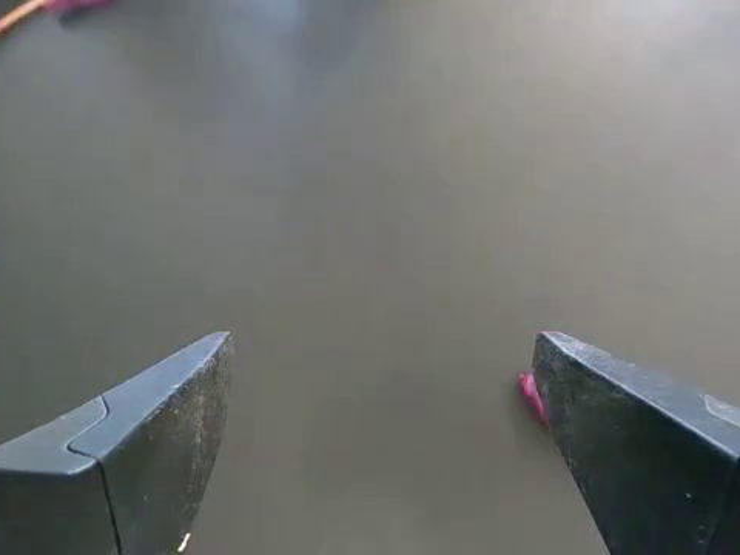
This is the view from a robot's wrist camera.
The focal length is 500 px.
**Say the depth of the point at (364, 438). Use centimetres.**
Approximately 26.7 centimetres.

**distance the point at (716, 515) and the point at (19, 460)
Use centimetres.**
Approximately 8.5 centimetres.

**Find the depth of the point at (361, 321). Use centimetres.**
Approximately 28.7 centimetres.

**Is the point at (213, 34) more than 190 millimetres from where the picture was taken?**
Yes.

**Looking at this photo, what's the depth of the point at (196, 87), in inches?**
Approximately 13.9 inches.

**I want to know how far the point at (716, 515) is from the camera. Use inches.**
Approximately 2.6 inches.

